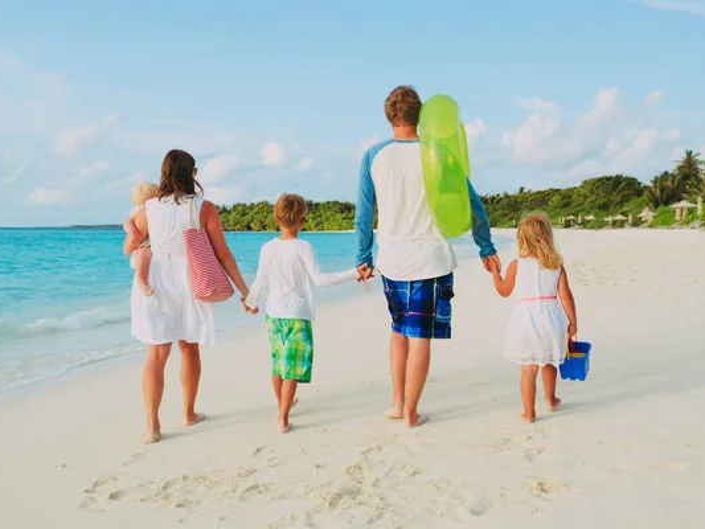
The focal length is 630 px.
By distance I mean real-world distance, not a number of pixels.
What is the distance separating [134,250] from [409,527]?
236cm

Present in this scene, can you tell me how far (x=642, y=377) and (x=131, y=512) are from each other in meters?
3.90

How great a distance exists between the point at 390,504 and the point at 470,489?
0.40 meters

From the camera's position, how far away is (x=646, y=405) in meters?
4.23

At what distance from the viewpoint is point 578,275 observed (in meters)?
12.7

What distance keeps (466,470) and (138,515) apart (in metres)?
1.57

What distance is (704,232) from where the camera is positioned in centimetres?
3069

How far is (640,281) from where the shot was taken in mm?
11034

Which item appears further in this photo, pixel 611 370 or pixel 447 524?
pixel 611 370

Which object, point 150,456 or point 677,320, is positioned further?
point 677,320

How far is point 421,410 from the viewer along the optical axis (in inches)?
169

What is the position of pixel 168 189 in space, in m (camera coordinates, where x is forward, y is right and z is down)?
(3.76, -1.11, -0.45)

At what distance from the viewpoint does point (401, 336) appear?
4.06m

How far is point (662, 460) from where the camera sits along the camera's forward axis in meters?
3.21

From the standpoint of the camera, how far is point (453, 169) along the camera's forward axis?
3.76 metres

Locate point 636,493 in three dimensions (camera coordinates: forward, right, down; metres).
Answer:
(2.84, 1.27, 1.02)

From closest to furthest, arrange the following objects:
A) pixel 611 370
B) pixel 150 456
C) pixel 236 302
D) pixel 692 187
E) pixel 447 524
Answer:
pixel 447 524, pixel 150 456, pixel 611 370, pixel 236 302, pixel 692 187

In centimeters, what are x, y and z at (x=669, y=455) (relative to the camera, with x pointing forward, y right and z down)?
(329, 163, 98)

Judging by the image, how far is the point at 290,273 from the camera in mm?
3901

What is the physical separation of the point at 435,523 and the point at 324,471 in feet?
2.48

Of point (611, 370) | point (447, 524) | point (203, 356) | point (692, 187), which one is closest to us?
point (447, 524)

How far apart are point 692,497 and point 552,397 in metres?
1.42

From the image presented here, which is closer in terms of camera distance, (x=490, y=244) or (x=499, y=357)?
(x=490, y=244)
